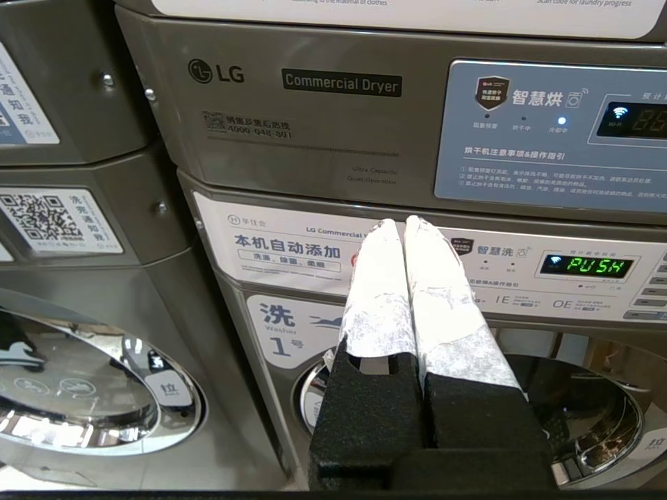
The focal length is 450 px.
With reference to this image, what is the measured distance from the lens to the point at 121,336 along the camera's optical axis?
0.615m

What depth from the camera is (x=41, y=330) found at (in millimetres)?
637

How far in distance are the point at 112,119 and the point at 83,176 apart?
0.209 ft

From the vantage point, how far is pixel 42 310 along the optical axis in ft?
1.904

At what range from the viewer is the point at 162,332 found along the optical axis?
59.9 centimetres

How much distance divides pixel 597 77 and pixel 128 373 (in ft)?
2.296

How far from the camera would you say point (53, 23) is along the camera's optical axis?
33.0cm

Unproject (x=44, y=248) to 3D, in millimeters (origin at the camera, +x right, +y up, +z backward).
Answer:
(-299, 2, -491)

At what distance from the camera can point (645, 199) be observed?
303 mm

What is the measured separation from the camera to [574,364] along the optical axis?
0.483 m

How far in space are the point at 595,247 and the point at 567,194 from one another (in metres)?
0.065

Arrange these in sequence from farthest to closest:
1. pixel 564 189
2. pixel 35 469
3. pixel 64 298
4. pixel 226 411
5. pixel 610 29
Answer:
pixel 35 469 → pixel 226 411 → pixel 64 298 → pixel 564 189 → pixel 610 29

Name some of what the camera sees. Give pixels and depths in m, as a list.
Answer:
- washer panel [494,268]: 0.376 m

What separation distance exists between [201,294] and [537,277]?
15.30 inches

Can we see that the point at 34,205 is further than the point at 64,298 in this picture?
No

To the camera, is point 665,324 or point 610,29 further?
point 665,324

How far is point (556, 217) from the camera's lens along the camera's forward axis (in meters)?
0.326

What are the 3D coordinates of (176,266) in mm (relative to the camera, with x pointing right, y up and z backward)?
(-175, -18, -524)
